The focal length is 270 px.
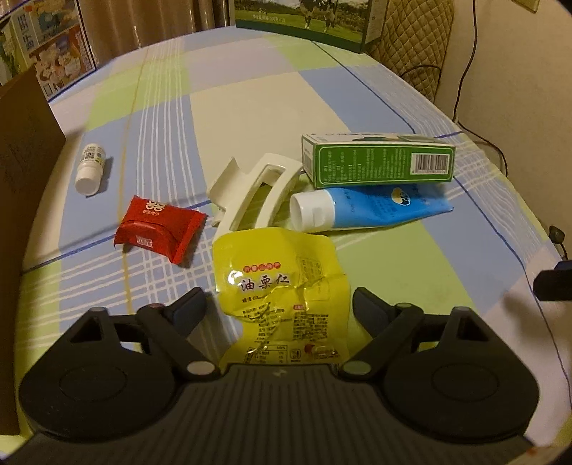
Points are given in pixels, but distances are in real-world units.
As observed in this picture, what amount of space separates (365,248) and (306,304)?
6.5 cm

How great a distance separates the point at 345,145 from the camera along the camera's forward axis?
6.35 inches

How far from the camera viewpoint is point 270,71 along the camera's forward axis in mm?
309

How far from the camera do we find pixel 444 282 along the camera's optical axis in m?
0.16

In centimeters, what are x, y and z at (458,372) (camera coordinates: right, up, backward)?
(4.5, -3.7, -4.8)

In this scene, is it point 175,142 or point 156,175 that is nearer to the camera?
point 156,175

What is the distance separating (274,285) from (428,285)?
10.7 cm

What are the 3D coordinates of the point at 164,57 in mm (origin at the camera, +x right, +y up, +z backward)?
(-195, 285, -354)

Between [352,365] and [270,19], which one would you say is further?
[270,19]

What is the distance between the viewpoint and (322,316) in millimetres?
135

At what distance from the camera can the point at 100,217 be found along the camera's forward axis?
18.6 cm

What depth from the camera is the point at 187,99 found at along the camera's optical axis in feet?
0.89

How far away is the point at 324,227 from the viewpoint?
16.7 cm

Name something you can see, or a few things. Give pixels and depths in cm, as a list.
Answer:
- yellow pouch (282, 286): 13.8 cm
- table (250, 92): 27.7 cm

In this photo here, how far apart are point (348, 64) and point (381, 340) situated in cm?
38.0

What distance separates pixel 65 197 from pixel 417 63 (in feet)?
2.73

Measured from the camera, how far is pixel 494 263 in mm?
165

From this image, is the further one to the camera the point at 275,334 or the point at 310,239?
the point at 310,239
